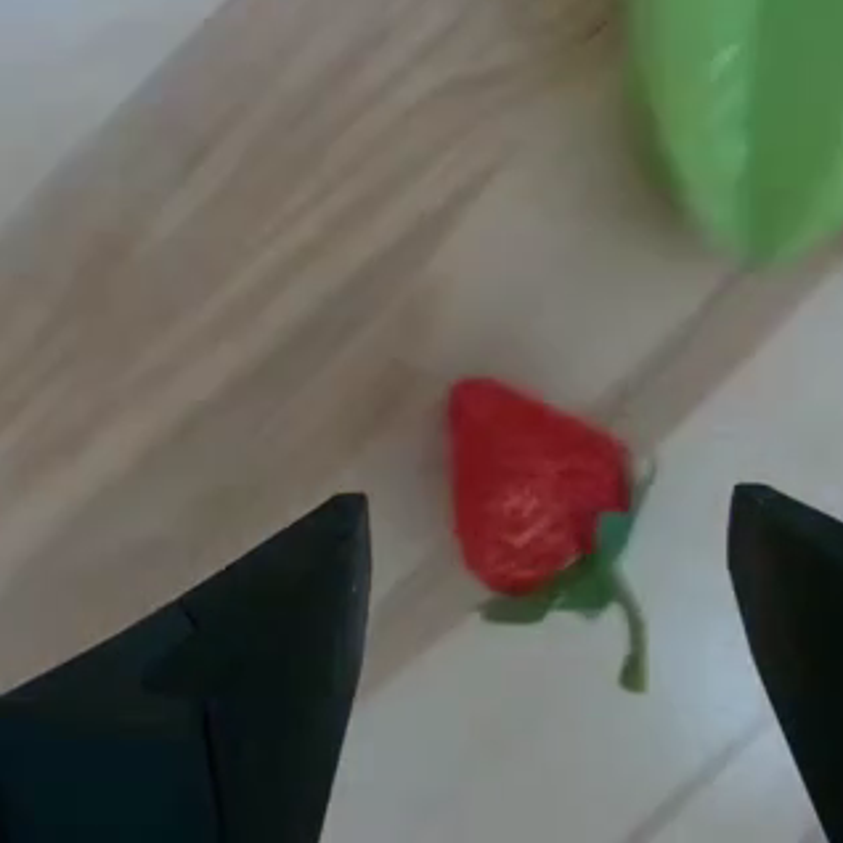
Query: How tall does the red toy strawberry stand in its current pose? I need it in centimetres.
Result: 3.0 cm
